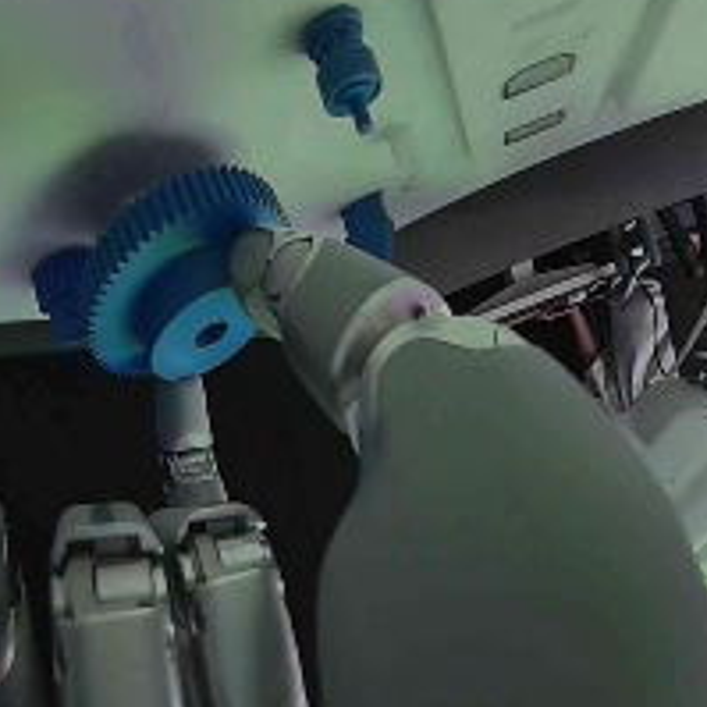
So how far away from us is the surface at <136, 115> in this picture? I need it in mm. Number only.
100
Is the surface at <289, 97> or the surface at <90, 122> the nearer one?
surface at <90, 122>
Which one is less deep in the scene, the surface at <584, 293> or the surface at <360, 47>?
surface at <360, 47>
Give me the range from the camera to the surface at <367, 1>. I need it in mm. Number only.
97
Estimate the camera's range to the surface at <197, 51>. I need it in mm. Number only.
91
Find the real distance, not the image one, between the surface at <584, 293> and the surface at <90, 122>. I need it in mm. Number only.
1537
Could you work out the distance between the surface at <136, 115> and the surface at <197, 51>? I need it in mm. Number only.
20
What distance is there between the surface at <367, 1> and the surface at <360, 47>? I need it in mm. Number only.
9
